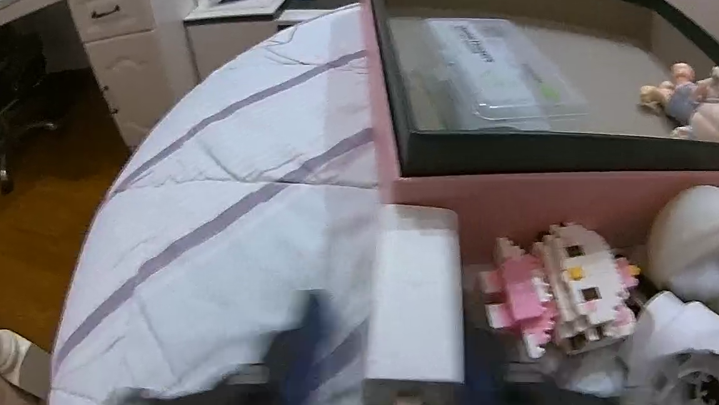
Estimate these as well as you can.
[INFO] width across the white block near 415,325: 2 cm.
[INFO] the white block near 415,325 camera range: 8 cm.
